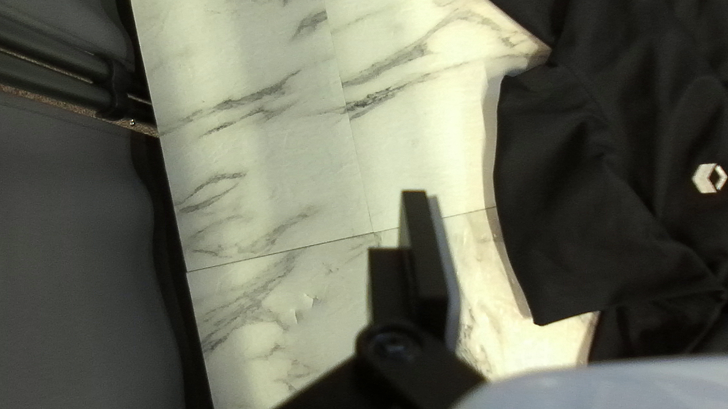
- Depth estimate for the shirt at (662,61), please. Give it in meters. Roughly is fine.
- 0.47 meters
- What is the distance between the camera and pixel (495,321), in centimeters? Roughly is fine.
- 50 centimeters
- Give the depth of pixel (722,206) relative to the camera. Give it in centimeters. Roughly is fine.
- 47 centimeters
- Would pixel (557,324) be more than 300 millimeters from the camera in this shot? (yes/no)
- yes
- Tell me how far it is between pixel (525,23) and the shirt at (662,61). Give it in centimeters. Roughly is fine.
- 10 centimeters
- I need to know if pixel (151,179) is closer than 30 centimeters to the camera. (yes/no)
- no
